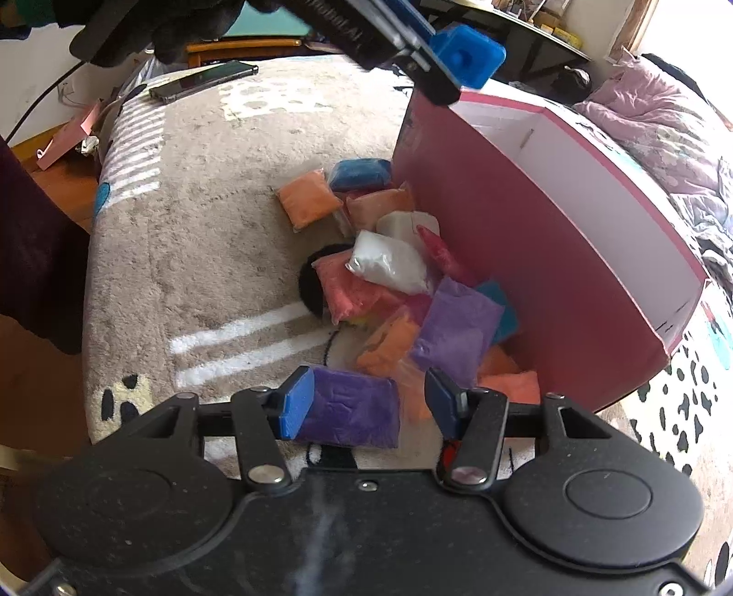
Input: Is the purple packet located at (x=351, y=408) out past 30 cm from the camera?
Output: No
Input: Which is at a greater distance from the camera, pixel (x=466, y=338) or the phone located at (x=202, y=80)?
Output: The phone located at (x=202, y=80)
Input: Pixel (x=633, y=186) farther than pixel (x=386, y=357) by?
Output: Around 6.7 cm
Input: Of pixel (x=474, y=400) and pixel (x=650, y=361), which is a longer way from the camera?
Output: Pixel (x=650, y=361)
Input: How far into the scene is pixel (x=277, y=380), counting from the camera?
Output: Around 19.3 cm
